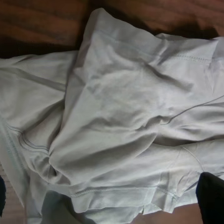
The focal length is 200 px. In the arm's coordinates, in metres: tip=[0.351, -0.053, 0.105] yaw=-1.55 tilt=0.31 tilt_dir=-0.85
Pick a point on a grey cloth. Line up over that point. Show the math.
Grey cloth: pixel (145, 112)
Going straight down, the gripper lands at: (72, 124)
Offset right in the picture: about 0.071 m
Offset up in the picture: about 0.008 m
Picture right, in the arm's axes = (cos(yaw), sin(yaw)) = (cos(-1.55), sin(-1.55)) = (0.021, -1.000)
Picture up, in the arm's axes = (-sin(yaw), cos(yaw)) = (1.000, 0.021)
Move = offset right * picture right + offset up * picture up = 0.071 * (0.021, -1.000) + 0.008 * (1.000, 0.021) = (0.009, -0.071) m
Target = tip + move = (0.351, -0.053) + (0.009, -0.071) = (0.360, -0.124) m
Distance to move = sqrt(0.009^2 + (-0.071)^2) = 0.072 m
Lined up before moving (within 0.02 m)? 0.072 >= 0.02, so no
